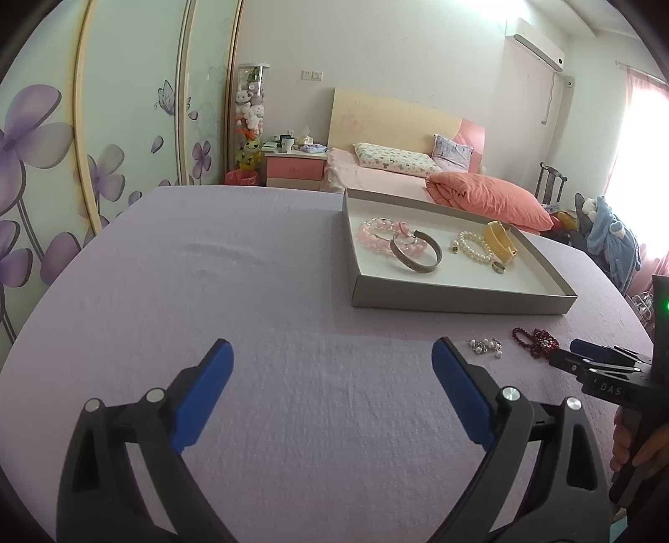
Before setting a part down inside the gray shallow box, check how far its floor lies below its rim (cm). 3.3
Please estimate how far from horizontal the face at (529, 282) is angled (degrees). 2
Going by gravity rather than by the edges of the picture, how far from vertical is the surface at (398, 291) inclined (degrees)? 2
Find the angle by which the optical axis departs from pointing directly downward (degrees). 53
